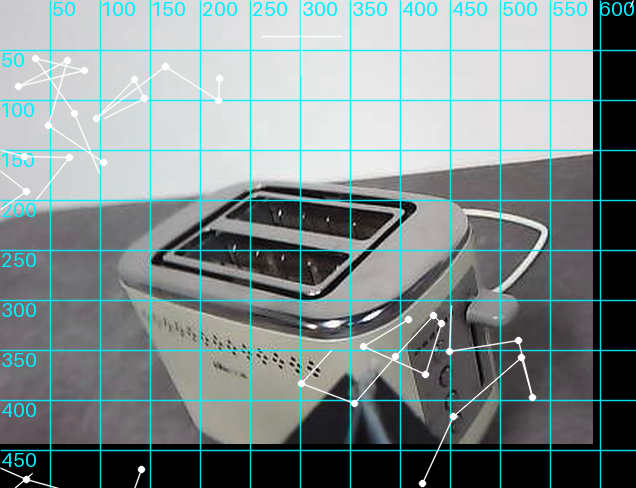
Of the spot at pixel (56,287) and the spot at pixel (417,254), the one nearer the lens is the spot at pixel (417,254).
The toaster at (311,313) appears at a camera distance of 37.2 centimeters.
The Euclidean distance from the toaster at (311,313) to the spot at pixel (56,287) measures 62.7 centimeters.
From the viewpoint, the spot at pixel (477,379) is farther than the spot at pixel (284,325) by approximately 5.9 centimeters.
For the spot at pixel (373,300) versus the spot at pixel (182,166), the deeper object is the spot at pixel (182,166).
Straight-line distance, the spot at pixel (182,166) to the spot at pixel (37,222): 28.5 centimeters.
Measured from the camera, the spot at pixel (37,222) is 114.6 centimeters away.
